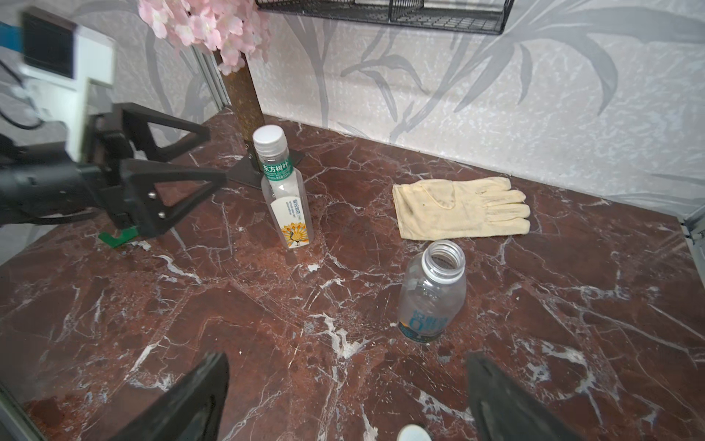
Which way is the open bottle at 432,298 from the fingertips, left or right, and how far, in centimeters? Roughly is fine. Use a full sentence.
The TCP must translate sideways to align with the open bottle at 432,298, by 9 centimeters right.
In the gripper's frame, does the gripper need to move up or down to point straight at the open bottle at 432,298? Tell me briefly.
Move the gripper down.
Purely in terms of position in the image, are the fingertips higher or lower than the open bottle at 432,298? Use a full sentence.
The fingertips are lower in the image.
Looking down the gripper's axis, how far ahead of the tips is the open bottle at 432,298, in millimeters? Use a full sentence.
Along the tool axis, the open bottle at 432,298 sits beyond the tool tip by 139 millimeters.
